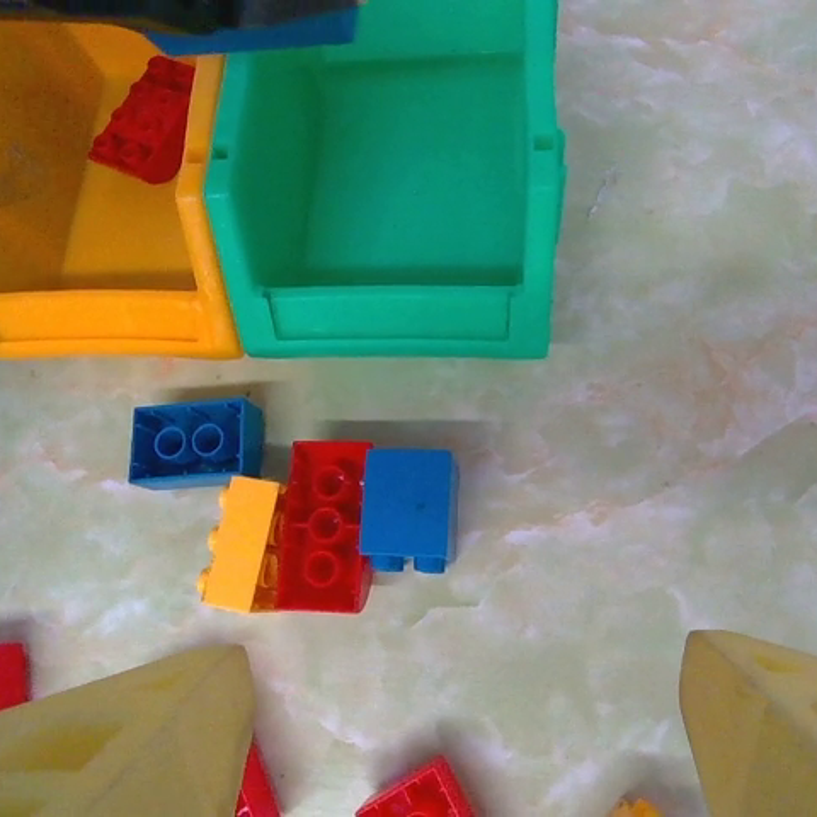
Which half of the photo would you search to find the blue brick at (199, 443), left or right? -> left
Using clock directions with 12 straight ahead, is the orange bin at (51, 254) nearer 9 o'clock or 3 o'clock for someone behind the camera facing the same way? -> 9 o'clock
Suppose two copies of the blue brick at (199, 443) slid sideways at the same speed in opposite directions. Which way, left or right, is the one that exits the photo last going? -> right
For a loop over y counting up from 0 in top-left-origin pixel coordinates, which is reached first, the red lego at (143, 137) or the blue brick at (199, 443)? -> the red lego
